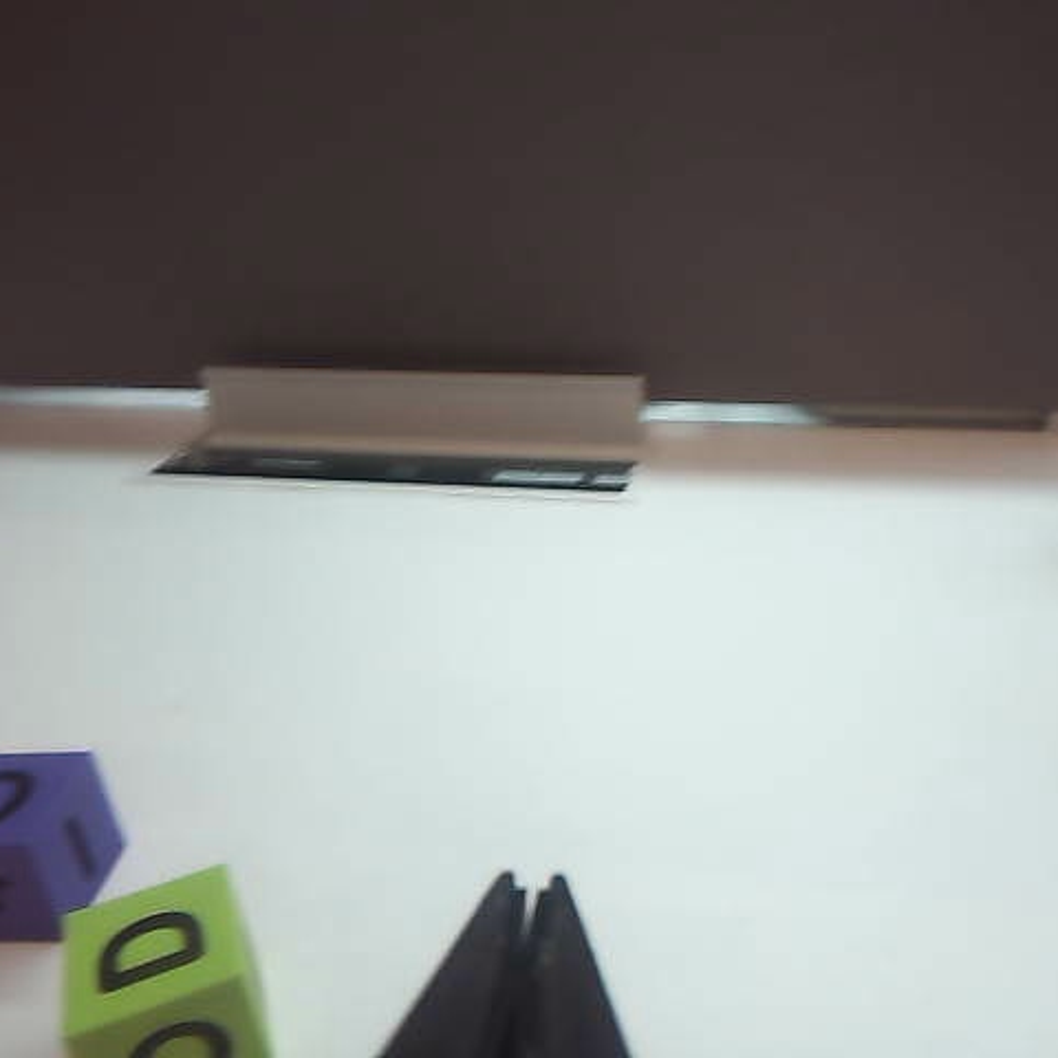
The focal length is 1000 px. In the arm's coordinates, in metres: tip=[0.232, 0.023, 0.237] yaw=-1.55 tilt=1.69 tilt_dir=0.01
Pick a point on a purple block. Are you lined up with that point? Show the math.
Purple block: pixel (7, 840)
Spot straight below the gripper: below the picture
Offset right in the picture ≈ -0.218 m
Offset up in the picture ≈ 0.203 m
Picture right, in the arm's axes = (cos(yaw), sin(yaw)) = (cos(-1.55), sin(-1.55)) = (0.021, -1.000)
Picture up, in the arm's axes = (-sin(yaw), cos(yaw)) = (1.000, 0.021)
Move = offset right · picture right + offset up · picture up = -0.218 · (0.021, -1.000) + 0.203 · (1.000, 0.021) = (0.198, 0.222) m
Target = tip + move = (0.232, 0.023) + (0.198, 0.222) = (0.430, 0.245) m
Distance to move = √(0.198² + 0.222²) = 0.297 m
Lined up (within 0.02 m)? 0.297 ≥ 0.02, so no
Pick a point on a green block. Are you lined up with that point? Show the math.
Green block: pixel (159, 968)
Spot straight below the gripper: below the picture
Offset right in the picture ≈ -0.140 m
Offset up in the picture ≈ 0.150 m
Picture right, in the arm's axes = (cos(yaw), sin(yaw)) = (cos(-1.55), sin(-1.55)) = (0.021, -1.000)
Picture up, in the arm's axes = (-sin(yaw), cos(yaw)) = (1.000, 0.021)
Move = offset right · picture right + offset up · picture up = -0.140 · (0.021, -1.000) + 0.150 · (1.000, 0.021) = (0.147, 0.143) m
Target = tip + move = (0.232, 0.023) + (0.147, 0.143) = (0.379, 0.166) m
Distance to move = √(0.147² + 0.143²) = 0.205 m
Lined up (within 0.02 m)? 0.205 ≥ 0.02, so no
